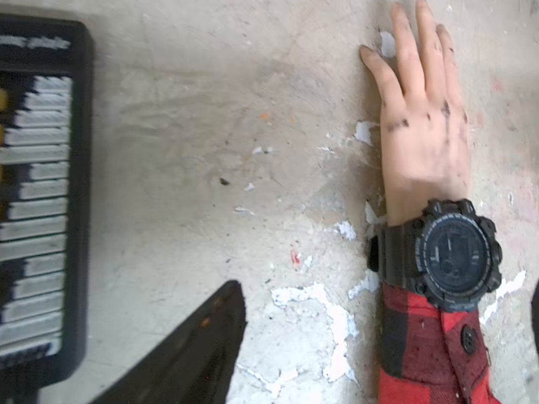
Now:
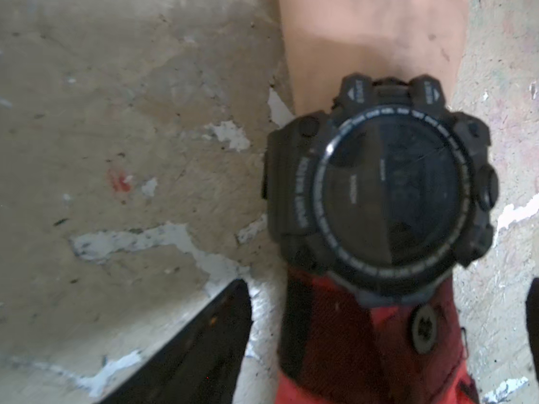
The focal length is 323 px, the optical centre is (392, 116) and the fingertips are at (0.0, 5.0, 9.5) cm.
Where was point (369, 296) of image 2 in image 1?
[450, 304]
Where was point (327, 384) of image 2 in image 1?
[418, 373]
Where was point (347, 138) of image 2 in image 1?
[434, 229]
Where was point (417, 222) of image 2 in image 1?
[468, 271]
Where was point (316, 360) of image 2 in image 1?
[411, 360]
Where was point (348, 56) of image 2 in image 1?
[423, 188]
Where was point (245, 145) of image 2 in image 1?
[353, 236]
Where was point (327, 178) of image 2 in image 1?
[427, 248]
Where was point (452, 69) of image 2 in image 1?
[469, 191]
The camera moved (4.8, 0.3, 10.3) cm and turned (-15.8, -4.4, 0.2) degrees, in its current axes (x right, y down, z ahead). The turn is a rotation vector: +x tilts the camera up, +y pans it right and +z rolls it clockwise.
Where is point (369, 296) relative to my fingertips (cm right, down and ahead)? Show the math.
Same point in image 1: (450, 304)
Lens distortion: small
With the camera's turn undone = (450, 304) rotated by (15.8, 4.4, -0.2) degrees = (469, 201)
Disparity in x = 469 - 369 = 100 px
Pixels from centre = 469 - 392 = 77 px
Depth = (focal length * move right - pixels from centre * move ahead) / disparity = (323 * 4.8 - 77 * 10.3) / 100 = (1550.4 - 793.1) / 100 = 757.3 / 100 = 7.6 cm
Right of the camera ≈ -0.5 cm
Down from the camera ≈ 4.0 cm
From the fingertips = (right, down, depth) - fingertips = (-0.5, 4.0, 7.6) - (0.0, 5.0, 9.5) = (-0.5, -1.0, -1.9) cm
Between the fingers? no
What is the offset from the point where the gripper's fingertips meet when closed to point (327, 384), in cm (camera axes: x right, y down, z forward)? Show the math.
Same point in image 1: (418, 373)
Lens distortion: small
With the camera's turn undone = (418, 373) rotated by (15.8, 4.4, -0.2) degrees = (438, 252)
Disparity in y = 252 - 384 = -132 px
Pixels from centre = 252 - 116 = 136 px
Depth = (focal length * move down - pixels from centre * move ahead) / disparity = (323 * 0.3 - 136 * 10.3) / (-132) = (96.9 - 1400.8) / (-132) = -1303.9 / (-132) = 9.9 cm
Right of the camera ≈ -2.0 cm
Down from the camera ≈ 7.7 cm
From the fingertips = (right, down, depth) - fingertips = (-2.0, 7.7, 9.9) - (0.0, 5.0, 9.5) = (-2.0, 2.7, 0.4) cm
Between the fingers? no
